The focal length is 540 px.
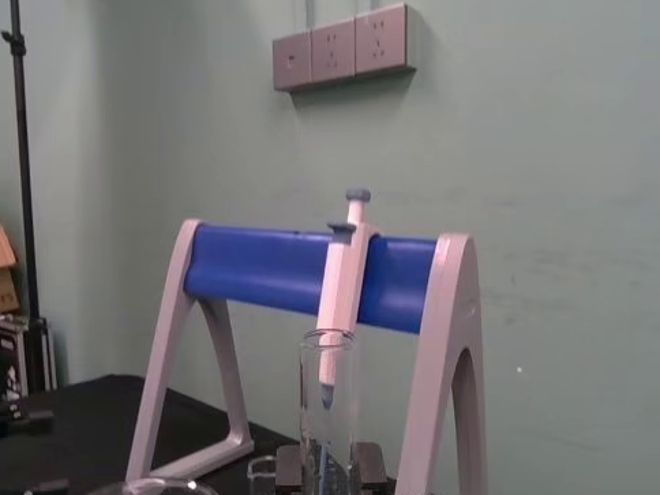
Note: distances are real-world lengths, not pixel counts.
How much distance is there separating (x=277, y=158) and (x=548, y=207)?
0.495 meters

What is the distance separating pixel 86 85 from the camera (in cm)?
141.8

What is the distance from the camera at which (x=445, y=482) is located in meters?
0.839

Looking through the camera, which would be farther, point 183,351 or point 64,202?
point 64,202

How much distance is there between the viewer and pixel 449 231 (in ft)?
2.664

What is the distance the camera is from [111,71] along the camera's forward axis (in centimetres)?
133.7

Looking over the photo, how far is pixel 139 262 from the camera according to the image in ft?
4.352

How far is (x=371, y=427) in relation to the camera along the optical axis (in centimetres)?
92.2

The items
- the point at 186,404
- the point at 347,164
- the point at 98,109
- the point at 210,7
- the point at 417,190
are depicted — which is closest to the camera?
the point at 186,404

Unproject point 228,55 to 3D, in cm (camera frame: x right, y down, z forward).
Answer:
(-20.3, -38.2, 107.2)

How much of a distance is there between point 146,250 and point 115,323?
0.898ft

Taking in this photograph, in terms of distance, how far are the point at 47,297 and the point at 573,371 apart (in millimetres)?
1569

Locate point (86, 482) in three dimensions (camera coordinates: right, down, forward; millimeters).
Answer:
(-260, 251, 546)

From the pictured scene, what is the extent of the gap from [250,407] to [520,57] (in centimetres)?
81.1

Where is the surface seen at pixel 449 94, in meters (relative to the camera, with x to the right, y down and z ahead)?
(0.171, -0.220, 0.796)

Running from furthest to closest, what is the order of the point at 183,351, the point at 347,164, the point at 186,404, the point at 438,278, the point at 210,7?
the point at 183,351
the point at 210,7
the point at 347,164
the point at 186,404
the point at 438,278

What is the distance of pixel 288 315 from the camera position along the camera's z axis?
102.2 centimetres

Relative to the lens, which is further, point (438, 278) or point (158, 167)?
point (158, 167)

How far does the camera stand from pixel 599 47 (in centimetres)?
67.7

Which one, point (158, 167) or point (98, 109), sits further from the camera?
point (98, 109)

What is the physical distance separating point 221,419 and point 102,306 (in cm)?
89.6

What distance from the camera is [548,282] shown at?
0.728 m

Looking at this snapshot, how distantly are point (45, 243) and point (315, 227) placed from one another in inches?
43.76
